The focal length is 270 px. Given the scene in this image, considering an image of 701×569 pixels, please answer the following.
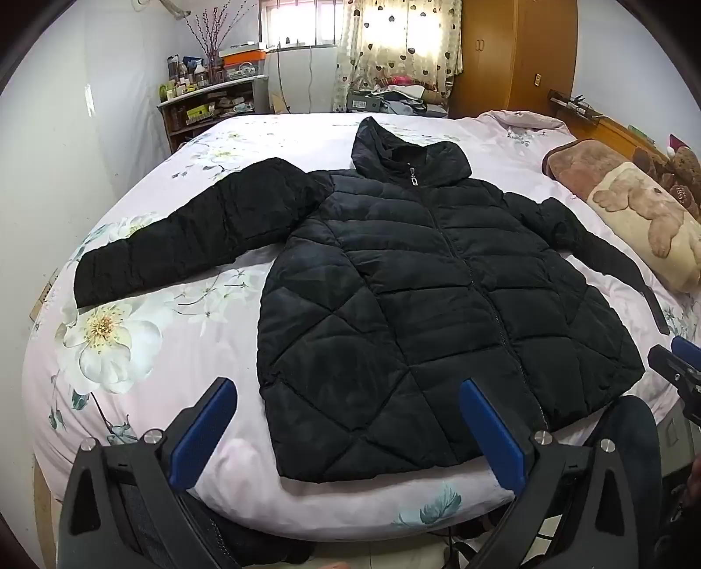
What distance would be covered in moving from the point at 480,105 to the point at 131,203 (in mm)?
1959

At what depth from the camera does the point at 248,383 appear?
0.803 feet

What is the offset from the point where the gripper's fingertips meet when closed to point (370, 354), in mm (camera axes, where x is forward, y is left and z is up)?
(114, -22, -15)

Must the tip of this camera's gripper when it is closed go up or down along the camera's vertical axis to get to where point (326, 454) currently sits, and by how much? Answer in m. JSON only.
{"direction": "down", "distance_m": 0.081}

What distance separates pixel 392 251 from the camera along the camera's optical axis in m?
0.335

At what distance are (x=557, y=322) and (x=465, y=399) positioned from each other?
0.887 ft

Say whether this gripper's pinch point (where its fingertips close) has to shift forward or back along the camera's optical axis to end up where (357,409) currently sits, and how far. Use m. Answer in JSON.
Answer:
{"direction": "forward", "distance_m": 0.080}

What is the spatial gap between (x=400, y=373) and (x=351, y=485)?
0.111 metres

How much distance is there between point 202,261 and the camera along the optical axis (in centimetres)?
33.3

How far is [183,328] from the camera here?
0.276 metres

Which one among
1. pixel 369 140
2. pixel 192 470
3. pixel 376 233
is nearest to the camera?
pixel 192 470

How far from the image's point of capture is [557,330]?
25.4 cm

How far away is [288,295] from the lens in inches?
10.47

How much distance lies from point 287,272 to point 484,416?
0.243 meters

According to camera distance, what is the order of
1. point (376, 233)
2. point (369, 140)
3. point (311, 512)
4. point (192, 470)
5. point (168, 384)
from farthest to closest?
point (369, 140) → point (376, 233) → point (168, 384) → point (311, 512) → point (192, 470)

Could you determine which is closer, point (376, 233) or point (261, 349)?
point (261, 349)

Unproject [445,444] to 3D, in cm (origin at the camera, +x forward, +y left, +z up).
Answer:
(19.3, -8.4, -12.1)

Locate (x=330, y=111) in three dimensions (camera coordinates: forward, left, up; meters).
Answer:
(1.705, 0.122, 1.466)

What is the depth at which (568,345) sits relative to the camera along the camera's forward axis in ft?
0.787

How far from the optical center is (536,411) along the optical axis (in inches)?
7.32

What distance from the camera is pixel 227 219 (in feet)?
1.157

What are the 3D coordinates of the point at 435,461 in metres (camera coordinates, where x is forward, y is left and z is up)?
(0.185, -0.073, -0.132)

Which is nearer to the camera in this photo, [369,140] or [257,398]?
[257,398]

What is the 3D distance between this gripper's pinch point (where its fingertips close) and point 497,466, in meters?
0.084

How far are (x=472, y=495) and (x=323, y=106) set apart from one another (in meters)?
2.292

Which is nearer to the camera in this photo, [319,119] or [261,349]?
[261,349]

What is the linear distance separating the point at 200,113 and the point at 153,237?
166.9 cm
